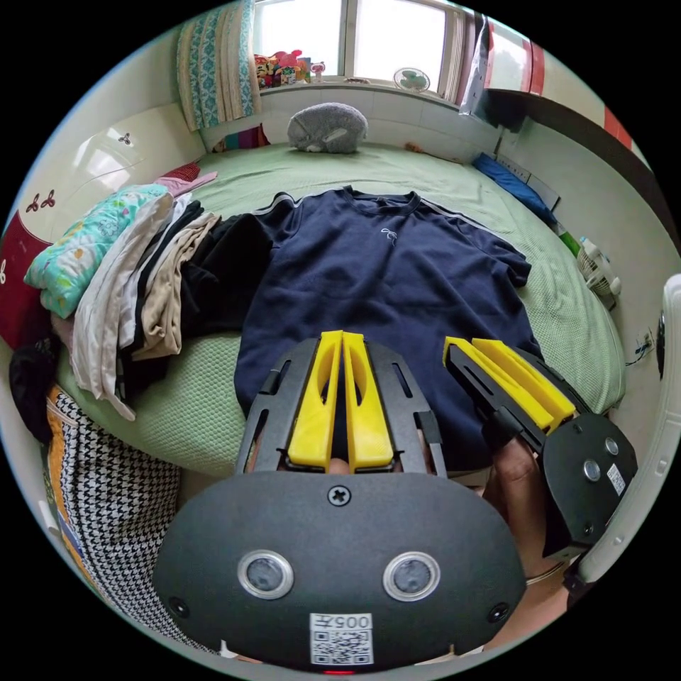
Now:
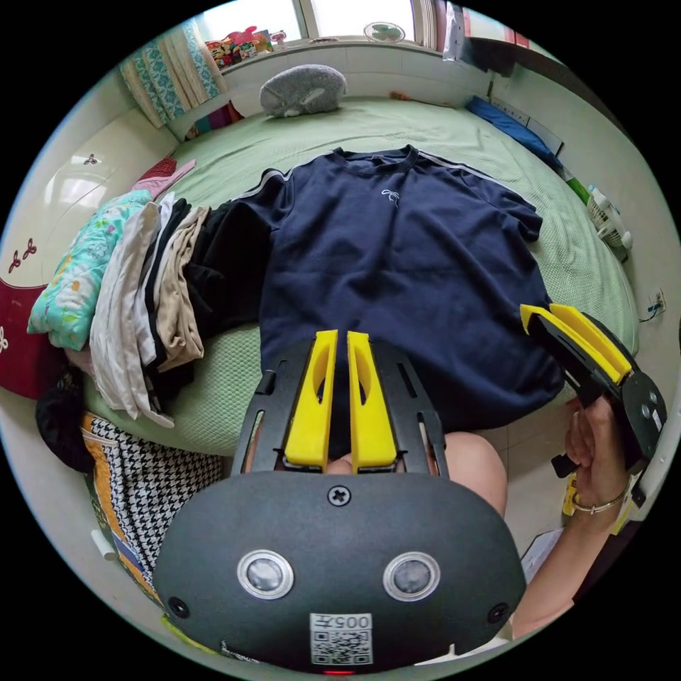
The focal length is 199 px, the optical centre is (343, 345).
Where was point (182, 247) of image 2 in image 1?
[186, 244]
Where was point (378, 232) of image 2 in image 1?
[372, 265]
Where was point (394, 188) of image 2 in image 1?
[393, 228]
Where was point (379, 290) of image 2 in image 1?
[366, 318]
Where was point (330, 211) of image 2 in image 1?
[331, 241]
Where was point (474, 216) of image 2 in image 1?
[465, 260]
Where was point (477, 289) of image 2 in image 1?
[463, 327]
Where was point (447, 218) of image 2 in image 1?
[439, 260]
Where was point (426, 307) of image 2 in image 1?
[411, 340]
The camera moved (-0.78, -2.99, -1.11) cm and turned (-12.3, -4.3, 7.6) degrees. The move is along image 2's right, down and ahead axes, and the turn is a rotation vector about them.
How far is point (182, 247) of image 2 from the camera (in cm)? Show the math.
Same point in image 1: (186, 244)
Lens distortion: too large to triangulate
Estimated depth ≈ 29.3 cm
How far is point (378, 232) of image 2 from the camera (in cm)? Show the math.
Same point in image 1: (372, 265)
Lens distortion: too large to triangulate
Estimated depth ≈ 34.8 cm
